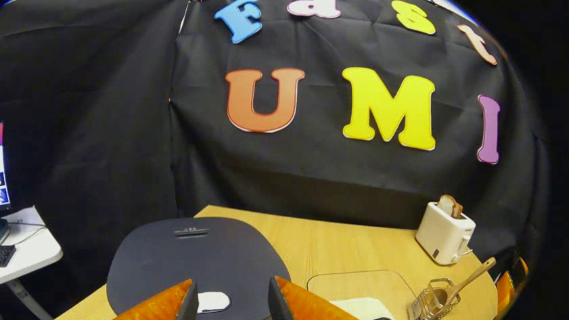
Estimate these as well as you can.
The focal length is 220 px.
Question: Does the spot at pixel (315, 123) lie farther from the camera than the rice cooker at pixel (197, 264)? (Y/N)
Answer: Y

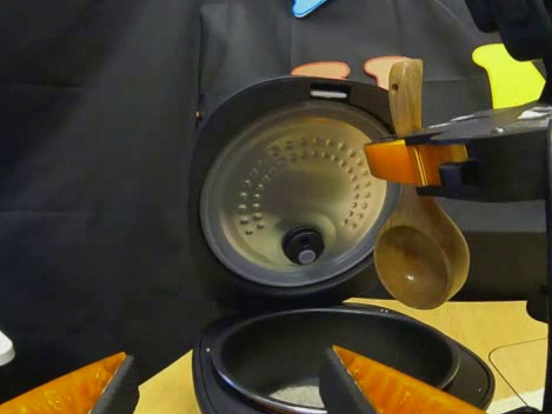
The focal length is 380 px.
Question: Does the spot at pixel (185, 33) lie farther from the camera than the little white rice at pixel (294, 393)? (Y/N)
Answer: Y

